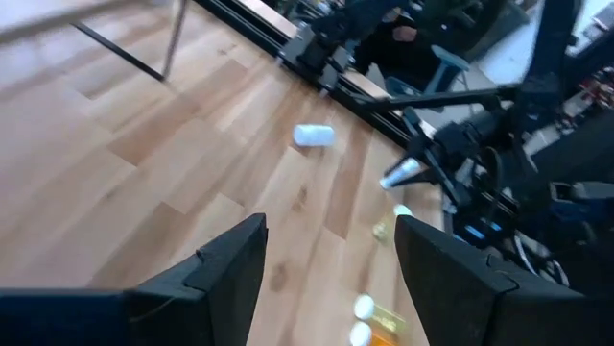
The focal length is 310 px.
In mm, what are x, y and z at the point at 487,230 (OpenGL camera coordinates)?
(423, -129, -730)

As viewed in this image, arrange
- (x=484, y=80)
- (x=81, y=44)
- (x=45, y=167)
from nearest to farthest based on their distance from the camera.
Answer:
(x=45, y=167) < (x=81, y=44) < (x=484, y=80)

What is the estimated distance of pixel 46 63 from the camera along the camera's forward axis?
1.172 ft

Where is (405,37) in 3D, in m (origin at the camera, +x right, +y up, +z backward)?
(0.514, 0.732, -1.647)

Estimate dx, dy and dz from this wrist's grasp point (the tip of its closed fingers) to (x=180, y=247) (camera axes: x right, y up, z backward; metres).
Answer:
(-0.140, -0.054, -0.205)

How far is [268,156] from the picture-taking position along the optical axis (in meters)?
0.45

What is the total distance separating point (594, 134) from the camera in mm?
457

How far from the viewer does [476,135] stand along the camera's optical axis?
545 millimetres

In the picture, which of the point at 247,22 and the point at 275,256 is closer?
the point at 275,256

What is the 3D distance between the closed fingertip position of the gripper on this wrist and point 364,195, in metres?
0.41

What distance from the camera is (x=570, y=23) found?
1.415 ft

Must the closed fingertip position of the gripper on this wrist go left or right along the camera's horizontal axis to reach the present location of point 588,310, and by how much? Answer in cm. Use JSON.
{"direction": "right", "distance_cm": 2.9}

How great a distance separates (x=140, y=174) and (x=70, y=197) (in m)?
0.07

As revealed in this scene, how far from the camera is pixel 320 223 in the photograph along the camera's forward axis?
1.403 feet

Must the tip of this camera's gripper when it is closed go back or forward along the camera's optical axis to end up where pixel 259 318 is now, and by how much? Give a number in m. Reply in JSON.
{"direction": "forward", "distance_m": 0.204}

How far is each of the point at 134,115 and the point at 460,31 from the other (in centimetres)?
157.1

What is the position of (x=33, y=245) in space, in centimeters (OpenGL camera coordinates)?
(-22.9, -5.8, -25.5)

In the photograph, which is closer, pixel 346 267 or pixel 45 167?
pixel 45 167

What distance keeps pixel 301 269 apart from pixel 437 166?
11.81 inches

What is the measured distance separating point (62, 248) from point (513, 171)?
607mm

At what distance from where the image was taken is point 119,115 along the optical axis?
14.38 inches

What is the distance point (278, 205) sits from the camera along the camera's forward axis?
0.41m

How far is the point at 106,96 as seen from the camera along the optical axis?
372 mm

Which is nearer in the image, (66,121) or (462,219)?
(66,121)

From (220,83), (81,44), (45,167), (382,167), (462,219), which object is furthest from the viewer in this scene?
(462,219)

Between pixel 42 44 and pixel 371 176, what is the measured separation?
1.620 feet

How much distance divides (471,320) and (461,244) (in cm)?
2.0
